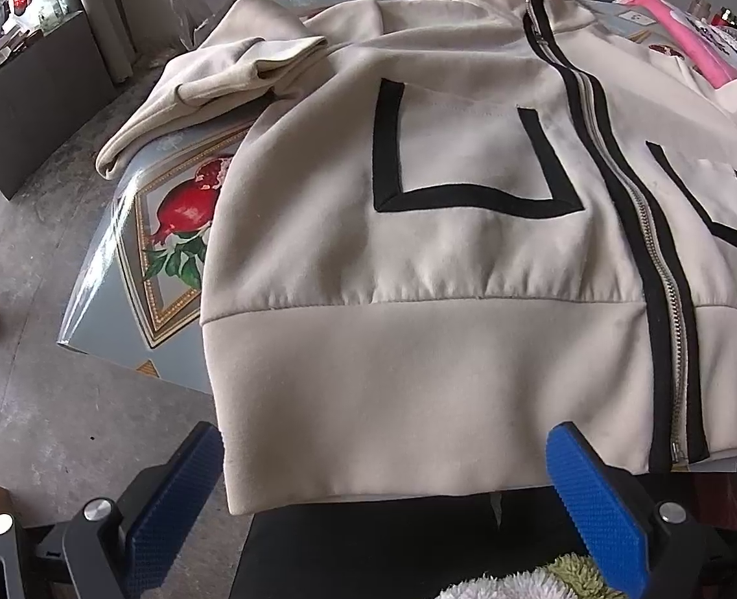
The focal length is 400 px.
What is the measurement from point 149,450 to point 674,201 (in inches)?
30.84

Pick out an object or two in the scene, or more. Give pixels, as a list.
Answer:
- floor (11, 400)
- dark low cabinet (30, 95)

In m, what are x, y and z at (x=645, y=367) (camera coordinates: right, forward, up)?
(0.136, 0.158, -0.032)

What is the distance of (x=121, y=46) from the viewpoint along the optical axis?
1.050 meters

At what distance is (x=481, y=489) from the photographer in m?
0.151

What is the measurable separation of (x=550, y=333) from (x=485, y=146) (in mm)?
129

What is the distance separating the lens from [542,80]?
27.8cm

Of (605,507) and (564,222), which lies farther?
(564,222)

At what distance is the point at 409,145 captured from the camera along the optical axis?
0.234 meters

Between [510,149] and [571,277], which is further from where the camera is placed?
[510,149]

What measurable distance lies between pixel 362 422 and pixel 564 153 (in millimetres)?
211

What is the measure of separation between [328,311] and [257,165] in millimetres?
101

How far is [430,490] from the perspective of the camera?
0.155m

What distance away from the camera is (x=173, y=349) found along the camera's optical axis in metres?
0.183

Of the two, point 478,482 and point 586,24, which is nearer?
point 478,482

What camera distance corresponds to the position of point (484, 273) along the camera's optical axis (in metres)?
0.177

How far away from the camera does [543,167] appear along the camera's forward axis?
0.222 m

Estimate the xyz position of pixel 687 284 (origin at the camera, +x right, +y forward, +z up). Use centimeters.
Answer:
(18.3, 17.4, 1.1)
